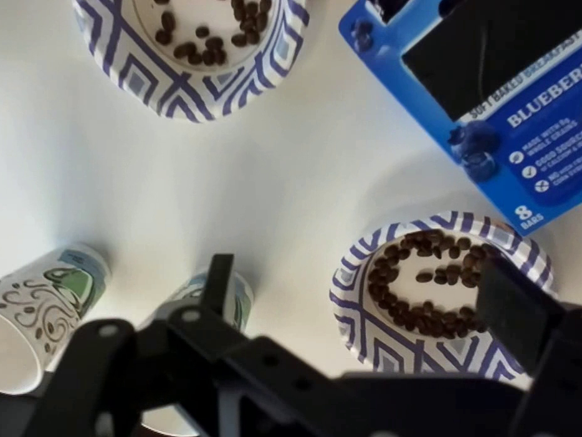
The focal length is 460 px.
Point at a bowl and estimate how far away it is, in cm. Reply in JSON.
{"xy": [200, 92], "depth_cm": 30.5}
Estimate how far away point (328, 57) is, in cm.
28.9
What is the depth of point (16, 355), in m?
0.336
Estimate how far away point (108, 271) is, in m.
0.419
